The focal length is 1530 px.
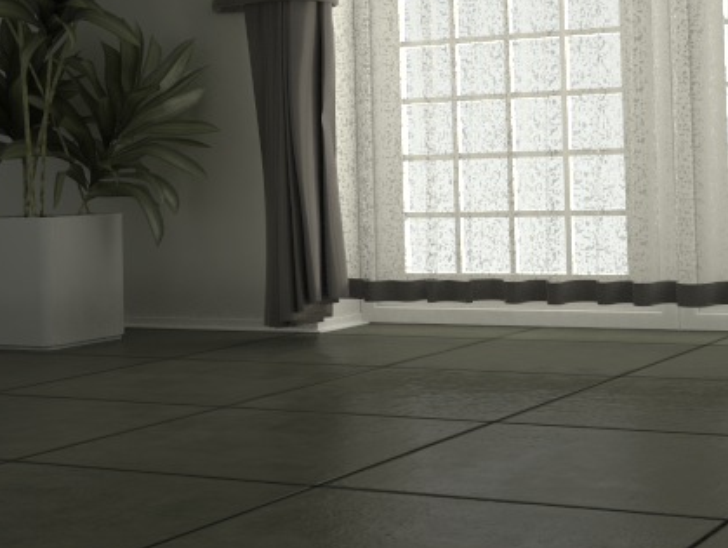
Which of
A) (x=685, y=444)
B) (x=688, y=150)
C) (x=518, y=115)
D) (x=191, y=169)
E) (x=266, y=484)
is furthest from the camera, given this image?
(x=191, y=169)

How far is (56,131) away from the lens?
443cm

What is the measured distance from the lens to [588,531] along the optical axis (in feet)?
6.34

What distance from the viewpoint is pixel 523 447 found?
251 centimetres

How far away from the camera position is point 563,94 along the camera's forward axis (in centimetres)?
393

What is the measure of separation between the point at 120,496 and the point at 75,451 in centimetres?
40

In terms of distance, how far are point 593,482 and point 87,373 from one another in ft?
5.75

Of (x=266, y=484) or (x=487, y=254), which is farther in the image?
(x=487, y=254)

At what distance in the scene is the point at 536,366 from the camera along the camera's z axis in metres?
3.51

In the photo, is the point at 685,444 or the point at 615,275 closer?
the point at 685,444

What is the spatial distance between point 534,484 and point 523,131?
1899mm

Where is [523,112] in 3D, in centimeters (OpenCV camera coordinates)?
(42, -42, 399)

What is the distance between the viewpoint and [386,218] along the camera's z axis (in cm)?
423

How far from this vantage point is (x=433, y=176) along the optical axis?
4.12m

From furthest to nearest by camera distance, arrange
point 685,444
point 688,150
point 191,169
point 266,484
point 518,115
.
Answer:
point 191,169, point 518,115, point 688,150, point 685,444, point 266,484

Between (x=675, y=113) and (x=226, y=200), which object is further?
(x=226, y=200)

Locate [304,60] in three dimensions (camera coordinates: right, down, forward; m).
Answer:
(-0.16, -0.56, 4.05)

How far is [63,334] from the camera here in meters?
4.22

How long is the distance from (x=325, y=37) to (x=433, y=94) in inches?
12.9

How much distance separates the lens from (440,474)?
232 centimetres

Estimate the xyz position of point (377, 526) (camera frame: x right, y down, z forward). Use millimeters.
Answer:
(19, 318, 2006)

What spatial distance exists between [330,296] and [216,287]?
620mm

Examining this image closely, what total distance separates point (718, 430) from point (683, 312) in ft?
5.11
